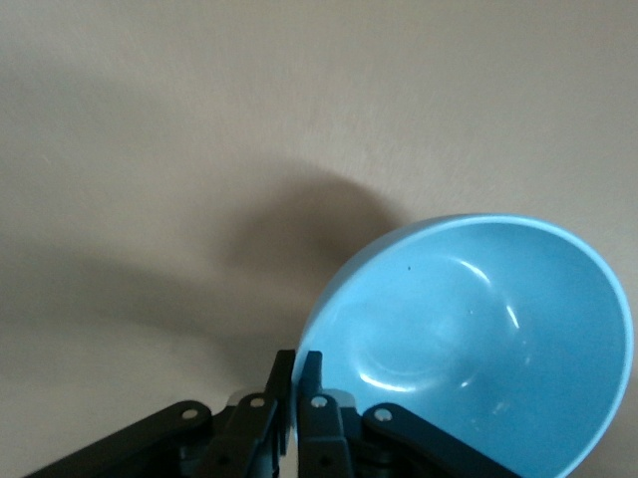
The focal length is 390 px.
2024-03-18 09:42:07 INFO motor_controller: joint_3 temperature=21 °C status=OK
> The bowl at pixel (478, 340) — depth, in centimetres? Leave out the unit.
19.1
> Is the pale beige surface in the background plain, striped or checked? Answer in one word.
Plain
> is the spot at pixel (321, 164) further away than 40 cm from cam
no
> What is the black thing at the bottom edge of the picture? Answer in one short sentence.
It is a robot gripper with two fingers.
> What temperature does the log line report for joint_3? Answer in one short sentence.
The log reports a temperature of 21 °C for joint_3.
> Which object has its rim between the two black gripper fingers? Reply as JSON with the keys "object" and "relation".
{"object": "blue bowl", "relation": "between the gripper fingers"}
